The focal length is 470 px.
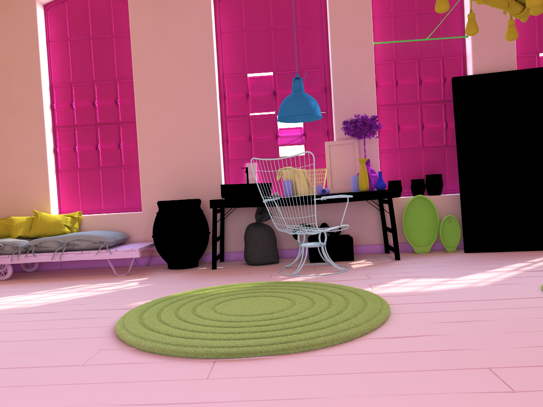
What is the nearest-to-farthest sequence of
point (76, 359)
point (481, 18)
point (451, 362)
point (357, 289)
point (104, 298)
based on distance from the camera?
point (451, 362) → point (76, 359) → point (357, 289) → point (104, 298) → point (481, 18)

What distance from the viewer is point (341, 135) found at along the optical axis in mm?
6068

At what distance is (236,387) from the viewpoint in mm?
2083

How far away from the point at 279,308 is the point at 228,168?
11.1 ft

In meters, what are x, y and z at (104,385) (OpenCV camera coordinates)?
(-0.78, 0.83, 2.20)

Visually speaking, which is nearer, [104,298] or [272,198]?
[104,298]

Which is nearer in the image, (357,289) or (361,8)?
(357,289)

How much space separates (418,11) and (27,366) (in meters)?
5.98

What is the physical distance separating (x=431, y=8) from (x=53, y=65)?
5.14m

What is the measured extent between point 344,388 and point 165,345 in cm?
108

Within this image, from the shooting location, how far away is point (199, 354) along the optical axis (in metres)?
2.49

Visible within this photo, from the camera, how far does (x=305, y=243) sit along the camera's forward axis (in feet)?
16.7

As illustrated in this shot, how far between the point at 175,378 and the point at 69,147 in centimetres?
510

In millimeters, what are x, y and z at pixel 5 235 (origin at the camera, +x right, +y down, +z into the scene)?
(-3348, 329, 5920)

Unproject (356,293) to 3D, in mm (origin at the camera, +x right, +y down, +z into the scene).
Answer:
(653, 648, 3610)

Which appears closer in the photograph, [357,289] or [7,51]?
[357,289]

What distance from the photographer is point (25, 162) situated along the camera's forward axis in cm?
628

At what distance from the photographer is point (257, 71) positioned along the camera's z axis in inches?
248

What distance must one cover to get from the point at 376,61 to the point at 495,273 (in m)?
3.24

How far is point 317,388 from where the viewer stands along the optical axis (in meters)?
2.03

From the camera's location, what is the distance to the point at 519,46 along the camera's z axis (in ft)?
20.1

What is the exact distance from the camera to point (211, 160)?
616cm

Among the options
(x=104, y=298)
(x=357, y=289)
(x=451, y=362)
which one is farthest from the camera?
(x=104, y=298)
